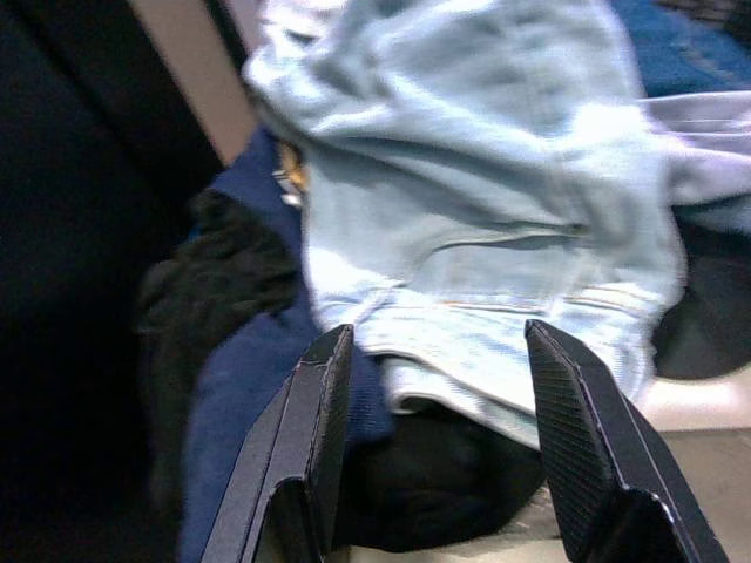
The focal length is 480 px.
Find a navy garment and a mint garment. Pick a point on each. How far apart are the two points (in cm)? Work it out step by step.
Navy garment: at (243, 372), depth ≈ 19.1 cm
Mint garment: at (478, 143), depth ≈ 20.7 cm
Offset in the image plane ≈ 13.6 cm
Depth offset = 20.7 − 19.1 = 1.6 cm
Total distance = √(offset in the image plane² + depth offset²) = √(13.6² + 1.6²) = 13.7 cm
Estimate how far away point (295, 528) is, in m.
0.07
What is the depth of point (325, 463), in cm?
7.8
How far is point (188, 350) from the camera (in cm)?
21.7
